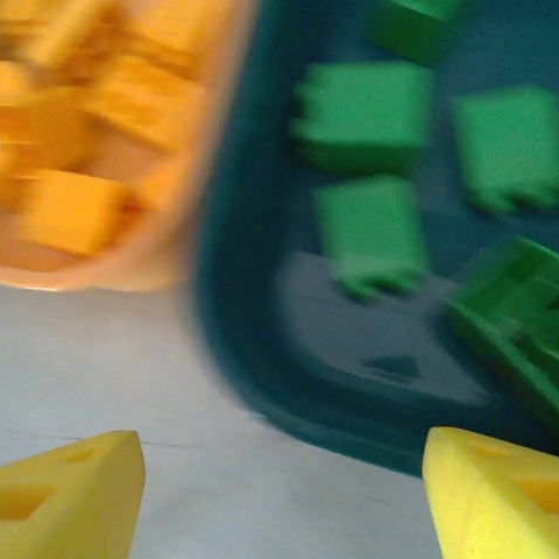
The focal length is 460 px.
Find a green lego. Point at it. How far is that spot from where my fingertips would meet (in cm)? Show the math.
Where the fingertips would meet: pixel (282, 453), depth: about 9.3 cm
Green lego: pixel (367, 216), depth: about 17.7 cm
Ahead = object depth - fingertip depth = 17.7 - 9.3 = 8.4 cm
Right of the fingertips: about 3.4 cm
Down from the fingertips: about -6.0 cm
Straight-line distance = sqrt(ahead^2 + right^2 + down^2) = sqrt(8.4^2 + 3.4^2 + (-6.0)^2) = 10.9 cm
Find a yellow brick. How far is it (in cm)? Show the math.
Pixel: (72, 212)
Edges: (61, 249), (81, 175)
Size in the image = sqrt((81 - 61)^2 + (249 - 175)^2) = 77 px
True size: about 3.2 cm
Depth = focal length * true size / size in the image = 460 * 3.2 / 77 = 19.1 cm
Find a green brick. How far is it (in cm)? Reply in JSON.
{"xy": [515, 151], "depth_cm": 16.8}
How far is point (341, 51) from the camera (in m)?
0.211
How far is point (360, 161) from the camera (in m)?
0.179
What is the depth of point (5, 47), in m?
0.239
